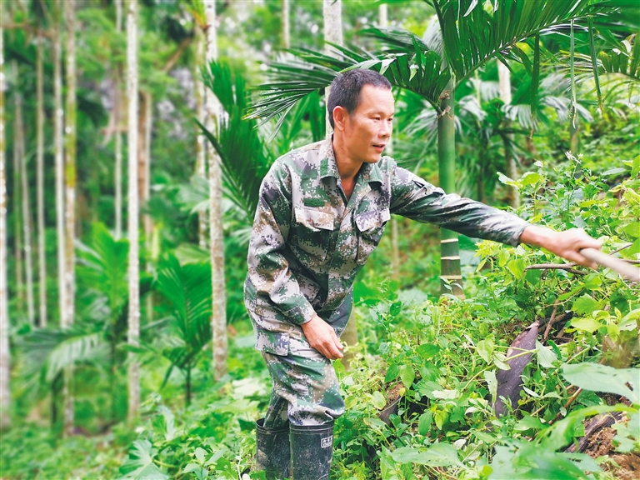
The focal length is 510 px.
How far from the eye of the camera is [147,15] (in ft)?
46.3

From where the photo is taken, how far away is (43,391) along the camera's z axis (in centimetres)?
1160

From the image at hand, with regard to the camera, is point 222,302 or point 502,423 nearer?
point 502,423

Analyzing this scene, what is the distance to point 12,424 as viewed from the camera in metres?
11.5

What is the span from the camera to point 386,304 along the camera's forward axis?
242cm

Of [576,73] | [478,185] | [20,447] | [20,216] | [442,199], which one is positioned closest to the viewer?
[442,199]

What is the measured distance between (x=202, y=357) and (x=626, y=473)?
4294 mm

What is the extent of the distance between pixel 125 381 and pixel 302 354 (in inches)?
363

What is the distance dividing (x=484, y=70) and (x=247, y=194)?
2.12 metres

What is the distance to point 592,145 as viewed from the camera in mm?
4008

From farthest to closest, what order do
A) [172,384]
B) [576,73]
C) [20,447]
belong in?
[20,447] > [172,384] > [576,73]

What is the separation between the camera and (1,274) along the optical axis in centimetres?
936

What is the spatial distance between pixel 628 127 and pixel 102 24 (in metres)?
11.9

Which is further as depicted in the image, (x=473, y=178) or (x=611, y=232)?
(x=473, y=178)

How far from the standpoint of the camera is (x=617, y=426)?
1.42 m

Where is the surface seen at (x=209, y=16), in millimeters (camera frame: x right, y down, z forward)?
(-1014, -2055, 4723)

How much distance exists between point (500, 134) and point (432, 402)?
255cm

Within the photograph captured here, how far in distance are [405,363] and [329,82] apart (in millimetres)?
1493

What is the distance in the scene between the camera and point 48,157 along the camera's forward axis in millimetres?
17766

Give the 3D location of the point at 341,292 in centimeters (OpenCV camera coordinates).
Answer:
(9, 22, 213)

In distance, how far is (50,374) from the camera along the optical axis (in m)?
6.69

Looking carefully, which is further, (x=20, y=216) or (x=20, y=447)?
(x=20, y=216)

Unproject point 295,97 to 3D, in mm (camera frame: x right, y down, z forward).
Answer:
(-135, -783, 2818)
